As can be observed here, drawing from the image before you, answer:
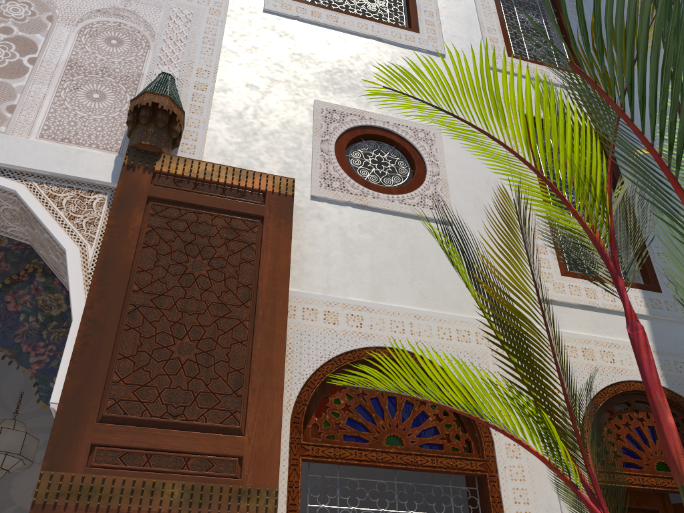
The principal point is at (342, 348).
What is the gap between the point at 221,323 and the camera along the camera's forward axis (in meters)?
1.73

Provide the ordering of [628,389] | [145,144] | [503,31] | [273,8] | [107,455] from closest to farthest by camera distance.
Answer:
[107,455] → [145,144] → [628,389] → [273,8] → [503,31]

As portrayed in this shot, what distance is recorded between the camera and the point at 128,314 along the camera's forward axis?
1.66 metres

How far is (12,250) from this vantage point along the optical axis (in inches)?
80.4

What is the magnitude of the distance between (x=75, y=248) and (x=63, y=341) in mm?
338

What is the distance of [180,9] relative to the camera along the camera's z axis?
251 cm

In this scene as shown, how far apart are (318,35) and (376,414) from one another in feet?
6.17

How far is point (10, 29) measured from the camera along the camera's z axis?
86.4 inches

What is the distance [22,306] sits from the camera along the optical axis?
77.2 inches

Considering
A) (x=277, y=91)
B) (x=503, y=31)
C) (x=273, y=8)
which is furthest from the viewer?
(x=503, y=31)

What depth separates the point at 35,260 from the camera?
6.72ft

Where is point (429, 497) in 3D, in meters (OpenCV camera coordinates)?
(0.63, 1.06, 4.20)

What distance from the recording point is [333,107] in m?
2.45

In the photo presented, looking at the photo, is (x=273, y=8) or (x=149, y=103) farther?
(x=273, y=8)

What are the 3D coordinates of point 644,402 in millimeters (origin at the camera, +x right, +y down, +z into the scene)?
(1098, 194, 2120)

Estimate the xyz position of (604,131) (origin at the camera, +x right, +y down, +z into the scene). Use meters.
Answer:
(0.53, -0.43, 1.17)

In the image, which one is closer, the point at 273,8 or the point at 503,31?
the point at 273,8

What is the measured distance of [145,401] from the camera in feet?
5.09

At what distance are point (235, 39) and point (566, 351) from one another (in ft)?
6.21

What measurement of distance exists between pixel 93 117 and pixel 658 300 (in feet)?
7.45

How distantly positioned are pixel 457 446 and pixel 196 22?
208 centimetres

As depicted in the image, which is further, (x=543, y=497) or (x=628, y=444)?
(x=628, y=444)

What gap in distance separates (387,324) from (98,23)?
171 cm
